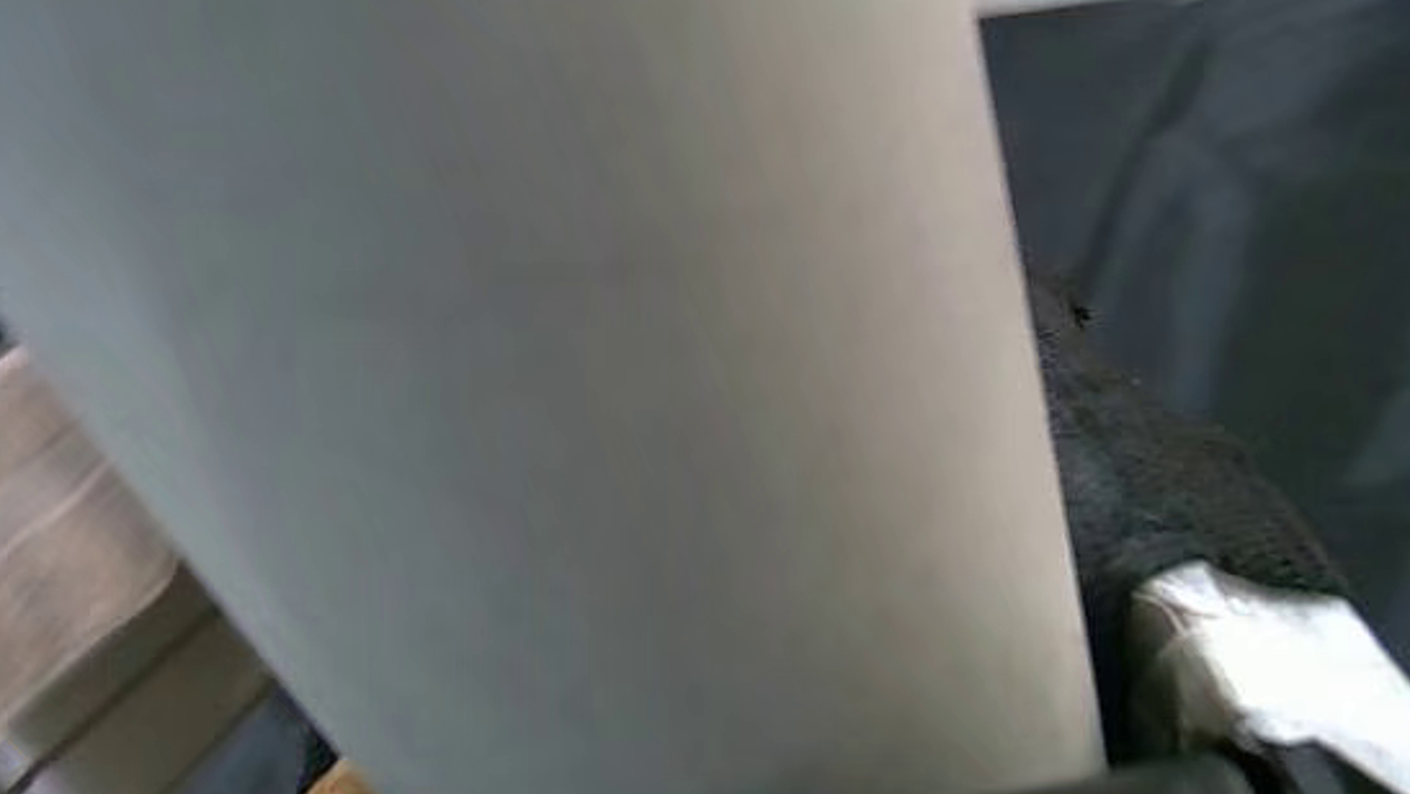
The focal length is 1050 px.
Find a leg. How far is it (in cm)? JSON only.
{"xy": [537, 264], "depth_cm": 4.9}
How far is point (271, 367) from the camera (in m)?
0.053
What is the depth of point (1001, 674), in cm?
6.7
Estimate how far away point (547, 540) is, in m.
0.056
